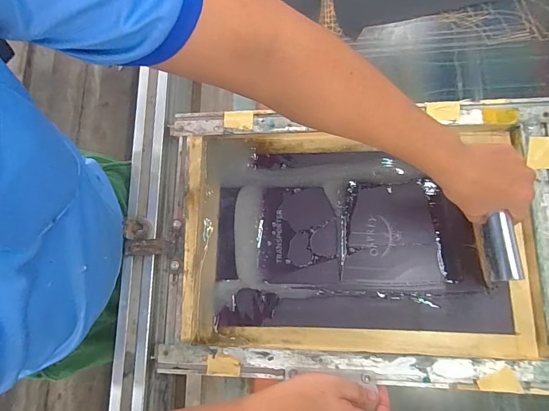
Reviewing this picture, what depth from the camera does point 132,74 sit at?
1.452 metres

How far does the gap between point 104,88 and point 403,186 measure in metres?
1.345

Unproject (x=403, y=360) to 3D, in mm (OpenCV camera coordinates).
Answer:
(169, 204, 475)

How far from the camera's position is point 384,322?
0.510m

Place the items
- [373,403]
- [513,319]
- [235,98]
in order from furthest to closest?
[235,98]
[513,319]
[373,403]

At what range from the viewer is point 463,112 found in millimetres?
534

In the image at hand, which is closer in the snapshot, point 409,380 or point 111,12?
point 111,12

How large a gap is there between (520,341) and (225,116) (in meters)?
0.524

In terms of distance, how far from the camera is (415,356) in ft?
1.558

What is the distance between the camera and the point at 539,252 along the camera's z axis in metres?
0.481

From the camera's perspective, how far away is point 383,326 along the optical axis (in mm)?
509

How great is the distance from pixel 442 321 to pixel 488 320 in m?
0.058

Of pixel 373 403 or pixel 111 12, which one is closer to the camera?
pixel 111 12

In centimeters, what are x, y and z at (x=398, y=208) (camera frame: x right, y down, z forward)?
(18.4, 0.5, 54.3)

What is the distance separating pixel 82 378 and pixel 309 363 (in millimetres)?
493

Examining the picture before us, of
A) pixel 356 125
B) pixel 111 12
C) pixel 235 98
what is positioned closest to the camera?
pixel 111 12

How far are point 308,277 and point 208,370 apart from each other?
192 mm

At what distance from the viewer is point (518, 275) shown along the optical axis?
0.402 meters

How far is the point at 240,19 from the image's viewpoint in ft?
0.820

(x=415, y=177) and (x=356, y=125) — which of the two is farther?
(x=415, y=177)

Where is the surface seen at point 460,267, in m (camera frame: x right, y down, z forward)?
(0.262, 0.088, 0.515)

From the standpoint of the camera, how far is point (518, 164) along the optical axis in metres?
0.396

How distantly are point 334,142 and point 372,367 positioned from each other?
0.329 metres
